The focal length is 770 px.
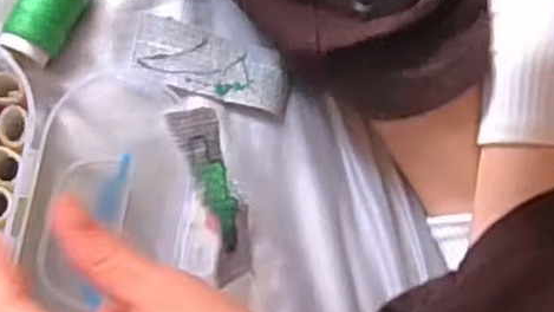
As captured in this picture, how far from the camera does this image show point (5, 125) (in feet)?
1.128

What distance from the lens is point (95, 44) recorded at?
39.4 centimetres

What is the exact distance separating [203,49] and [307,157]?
79 millimetres

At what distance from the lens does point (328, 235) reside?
0.404 meters

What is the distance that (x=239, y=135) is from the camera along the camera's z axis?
1.310ft

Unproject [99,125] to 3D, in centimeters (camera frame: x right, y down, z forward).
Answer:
(-9.1, -1.5, 38.9)

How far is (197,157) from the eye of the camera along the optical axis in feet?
1.179

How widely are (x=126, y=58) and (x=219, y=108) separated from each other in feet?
0.180

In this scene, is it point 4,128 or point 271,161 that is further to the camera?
point 271,161

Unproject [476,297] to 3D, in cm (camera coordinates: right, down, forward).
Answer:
(8.4, 6.0, 34.5)

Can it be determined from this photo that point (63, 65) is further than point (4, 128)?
Yes

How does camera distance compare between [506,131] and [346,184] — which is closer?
[506,131]

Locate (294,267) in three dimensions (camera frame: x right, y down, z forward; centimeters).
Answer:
(0.8, 5.5, 39.0)

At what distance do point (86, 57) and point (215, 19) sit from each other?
72mm

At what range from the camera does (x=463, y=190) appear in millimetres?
401

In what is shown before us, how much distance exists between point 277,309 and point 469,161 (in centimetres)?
12.0

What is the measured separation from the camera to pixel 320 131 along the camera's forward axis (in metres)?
0.413

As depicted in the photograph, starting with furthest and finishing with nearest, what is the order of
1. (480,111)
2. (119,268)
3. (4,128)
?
1. (480,111)
2. (4,128)
3. (119,268)

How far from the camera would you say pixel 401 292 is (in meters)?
0.404

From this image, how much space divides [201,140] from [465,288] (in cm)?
13.5

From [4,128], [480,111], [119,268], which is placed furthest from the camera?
[480,111]

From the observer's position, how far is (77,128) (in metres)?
0.389

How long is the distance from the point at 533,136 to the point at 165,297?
0.202 m
